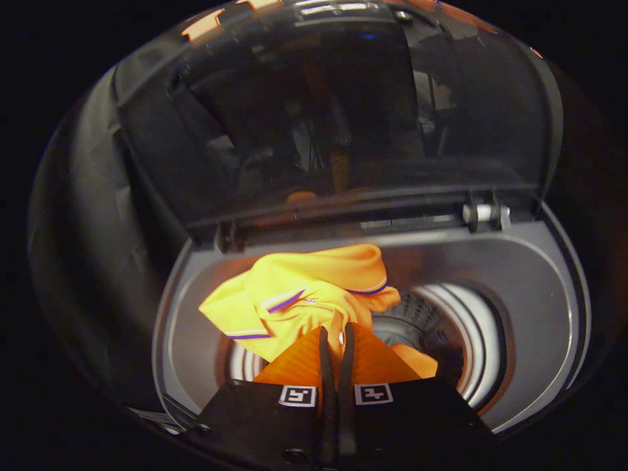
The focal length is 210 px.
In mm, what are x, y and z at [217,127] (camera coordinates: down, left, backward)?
(-95, 76, -132)

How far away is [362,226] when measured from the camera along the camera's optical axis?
0.163 m

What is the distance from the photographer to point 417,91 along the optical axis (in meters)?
0.092

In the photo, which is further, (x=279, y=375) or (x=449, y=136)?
(x=449, y=136)

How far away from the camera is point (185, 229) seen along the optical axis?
8.37 inches

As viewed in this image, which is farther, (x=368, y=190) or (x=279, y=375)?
(x=368, y=190)

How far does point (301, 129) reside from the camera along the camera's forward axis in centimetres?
12.9

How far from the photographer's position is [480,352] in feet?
0.395

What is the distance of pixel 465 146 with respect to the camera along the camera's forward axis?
0.108 meters

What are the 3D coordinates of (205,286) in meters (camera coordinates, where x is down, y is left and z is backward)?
(0.057, 0.111, -0.193)

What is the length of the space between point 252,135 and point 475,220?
0.582ft

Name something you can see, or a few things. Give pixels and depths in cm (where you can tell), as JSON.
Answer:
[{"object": "lid", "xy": [331, 112], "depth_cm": 11.6}, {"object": "washing machine", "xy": [521, 288]}, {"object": "drum", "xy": [468, 340]}, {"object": "orange garment", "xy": [305, 294]}, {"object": "hinge fitting", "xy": [485, 213], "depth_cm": 12.1}]

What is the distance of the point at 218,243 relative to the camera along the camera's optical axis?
0.196 meters

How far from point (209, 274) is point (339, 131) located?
0.183 meters

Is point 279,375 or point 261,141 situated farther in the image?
point 261,141

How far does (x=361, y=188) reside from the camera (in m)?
0.151

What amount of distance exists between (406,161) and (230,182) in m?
0.138

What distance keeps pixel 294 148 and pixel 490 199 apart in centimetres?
15.4
